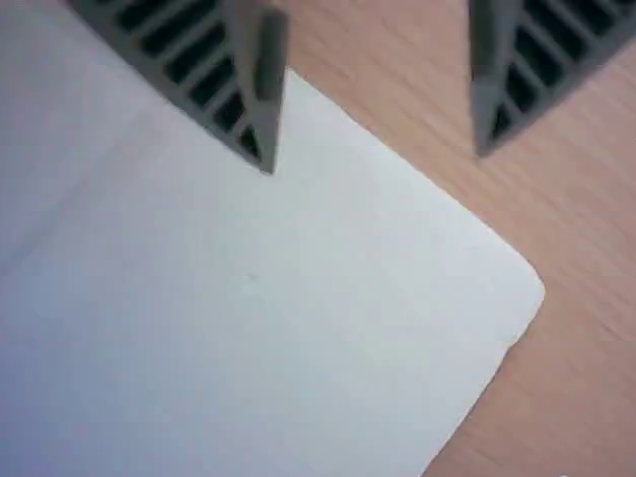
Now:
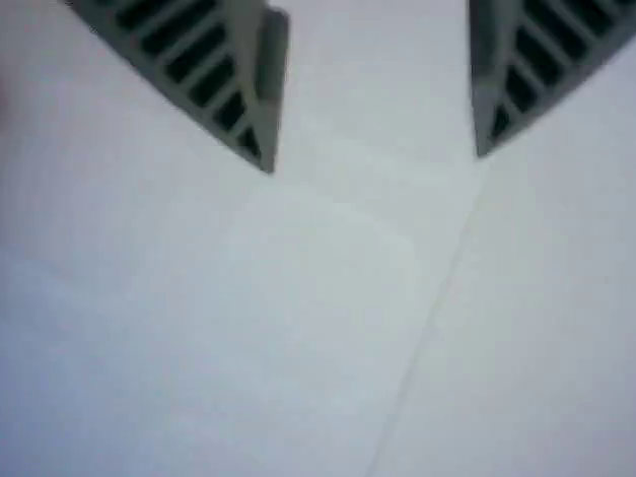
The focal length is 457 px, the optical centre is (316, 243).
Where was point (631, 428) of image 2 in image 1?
out of view
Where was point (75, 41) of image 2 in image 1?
out of view
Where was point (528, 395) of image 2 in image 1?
out of view
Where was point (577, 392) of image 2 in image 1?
out of view
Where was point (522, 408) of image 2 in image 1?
out of view
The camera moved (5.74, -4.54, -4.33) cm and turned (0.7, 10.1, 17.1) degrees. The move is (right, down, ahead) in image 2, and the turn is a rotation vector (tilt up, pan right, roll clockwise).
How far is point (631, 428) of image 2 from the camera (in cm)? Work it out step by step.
Match in image 1: out of view, so can't triangulate
Depth: about 25.7 cm
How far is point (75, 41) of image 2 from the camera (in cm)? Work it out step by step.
Match in image 1: out of view, so can't triangulate
Depth: about 27.0 cm
